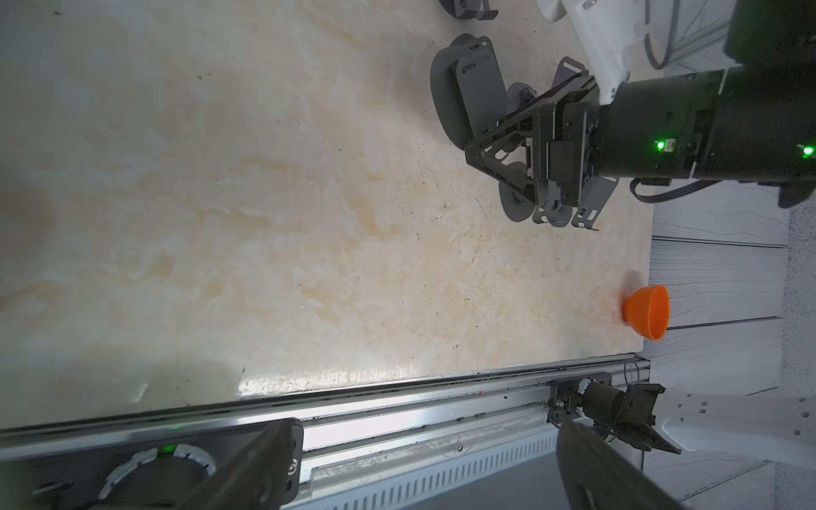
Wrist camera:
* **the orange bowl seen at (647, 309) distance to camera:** 22.6 in
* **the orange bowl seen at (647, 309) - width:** 3.9 in
